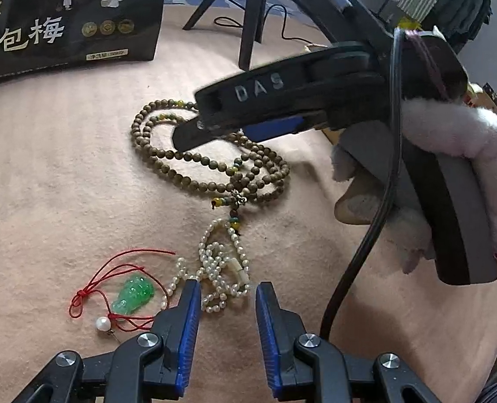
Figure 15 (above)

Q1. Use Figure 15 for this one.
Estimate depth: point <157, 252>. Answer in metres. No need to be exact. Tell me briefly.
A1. Looks like 0.16 m.

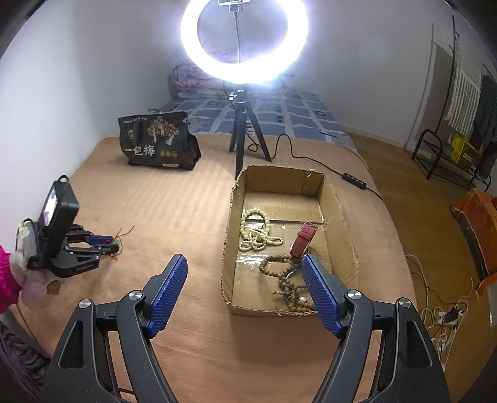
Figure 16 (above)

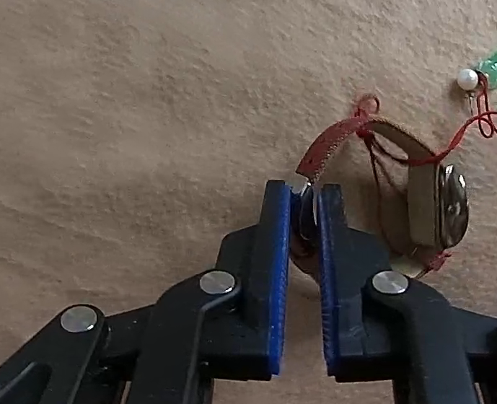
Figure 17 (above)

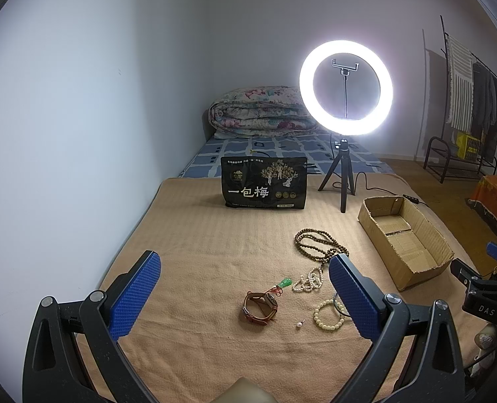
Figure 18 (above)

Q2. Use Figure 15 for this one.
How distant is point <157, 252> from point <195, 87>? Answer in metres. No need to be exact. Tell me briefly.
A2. My estimate is 0.18 m.

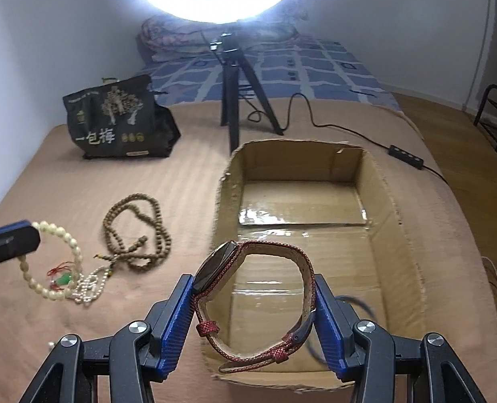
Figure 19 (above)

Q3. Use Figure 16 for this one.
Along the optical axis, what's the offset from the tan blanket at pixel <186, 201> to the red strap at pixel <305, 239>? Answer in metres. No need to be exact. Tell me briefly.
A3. Looks like -0.13 m.

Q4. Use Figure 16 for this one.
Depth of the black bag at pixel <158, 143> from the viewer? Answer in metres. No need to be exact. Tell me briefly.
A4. I'd say 0.43 m.

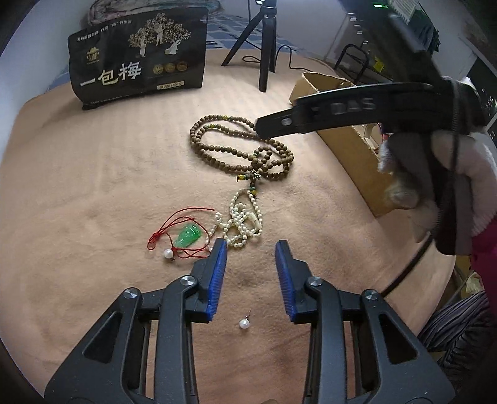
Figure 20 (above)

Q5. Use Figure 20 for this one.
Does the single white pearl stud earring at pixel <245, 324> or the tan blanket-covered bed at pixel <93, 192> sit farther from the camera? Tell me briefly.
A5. Probably the tan blanket-covered bed.

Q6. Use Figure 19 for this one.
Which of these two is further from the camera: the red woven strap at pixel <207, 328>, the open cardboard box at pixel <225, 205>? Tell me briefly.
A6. The open cardboard box is the farther one.

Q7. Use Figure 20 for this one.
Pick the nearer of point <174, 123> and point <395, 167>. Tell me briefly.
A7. Point <395, 167> is nearer the lens.

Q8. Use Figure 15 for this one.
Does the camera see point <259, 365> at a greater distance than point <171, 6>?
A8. No

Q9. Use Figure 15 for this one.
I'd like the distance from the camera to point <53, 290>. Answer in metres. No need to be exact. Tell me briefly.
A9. That's 0.12 m.

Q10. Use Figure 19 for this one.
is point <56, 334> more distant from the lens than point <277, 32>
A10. No

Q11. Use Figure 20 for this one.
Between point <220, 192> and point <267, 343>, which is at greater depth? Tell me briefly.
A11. Looks like point <220, 192>.

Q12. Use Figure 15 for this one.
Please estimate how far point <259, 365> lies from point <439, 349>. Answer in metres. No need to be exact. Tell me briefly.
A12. approx 0.20 m

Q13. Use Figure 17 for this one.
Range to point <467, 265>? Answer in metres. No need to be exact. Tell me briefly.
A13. I'd estimate 0.16 m.

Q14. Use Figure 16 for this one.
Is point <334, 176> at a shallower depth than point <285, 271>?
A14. No

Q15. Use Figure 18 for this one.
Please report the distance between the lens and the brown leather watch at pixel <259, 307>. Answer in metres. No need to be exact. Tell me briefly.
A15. It's roughly 0.33 m from the lens.

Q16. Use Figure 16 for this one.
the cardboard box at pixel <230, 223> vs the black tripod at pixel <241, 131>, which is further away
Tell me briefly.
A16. The black tripod sits farther back.

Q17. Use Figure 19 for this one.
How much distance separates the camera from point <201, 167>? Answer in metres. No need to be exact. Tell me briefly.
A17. Somewhere near 0.38 m.

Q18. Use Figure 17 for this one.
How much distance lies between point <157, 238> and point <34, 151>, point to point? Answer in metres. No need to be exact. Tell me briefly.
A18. Approximately 0.05 m.

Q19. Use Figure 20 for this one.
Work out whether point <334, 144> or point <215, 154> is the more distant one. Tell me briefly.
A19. Point <334, 144> is the more distant one.

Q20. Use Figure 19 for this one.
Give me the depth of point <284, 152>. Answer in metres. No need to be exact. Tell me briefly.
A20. 0.31 m, roughly.

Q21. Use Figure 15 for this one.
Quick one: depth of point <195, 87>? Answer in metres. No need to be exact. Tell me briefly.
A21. Roughly 0.26 m from the viewpoint.

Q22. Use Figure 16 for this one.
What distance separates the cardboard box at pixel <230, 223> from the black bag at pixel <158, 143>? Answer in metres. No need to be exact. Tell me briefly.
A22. Just about 0.32 m.

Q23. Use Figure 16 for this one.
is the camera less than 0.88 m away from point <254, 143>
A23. Yes

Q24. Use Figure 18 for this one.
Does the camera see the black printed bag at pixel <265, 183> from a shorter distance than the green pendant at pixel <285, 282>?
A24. No

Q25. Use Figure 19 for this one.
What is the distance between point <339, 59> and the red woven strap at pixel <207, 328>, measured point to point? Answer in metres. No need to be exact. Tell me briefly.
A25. It's about 1.09 m.

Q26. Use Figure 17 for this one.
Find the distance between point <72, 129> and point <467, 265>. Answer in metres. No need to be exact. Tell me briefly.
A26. Roughly 0.15 m in a straight line.

